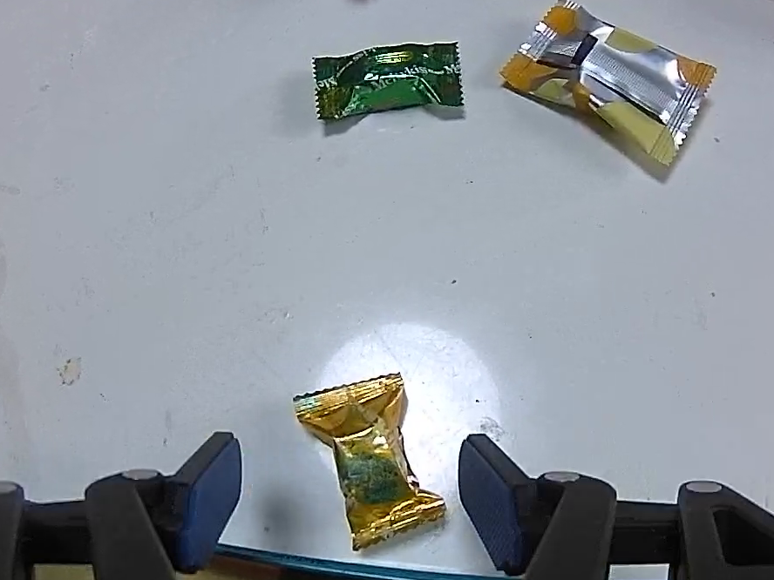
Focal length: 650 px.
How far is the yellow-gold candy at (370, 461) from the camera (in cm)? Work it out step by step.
Actual span ≈ 4.9 cm
Edges: (345, 385), (395, 534)
Apparent span = √((395 − 345)² + (534 − 385)²) = 157 px
Depth = focal length × actual span ÷ apparent span = 650 × 4.9 ÷ 157 = 20.3 cm
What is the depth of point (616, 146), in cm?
23.3
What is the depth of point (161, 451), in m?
0.212
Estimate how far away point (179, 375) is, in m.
0.222
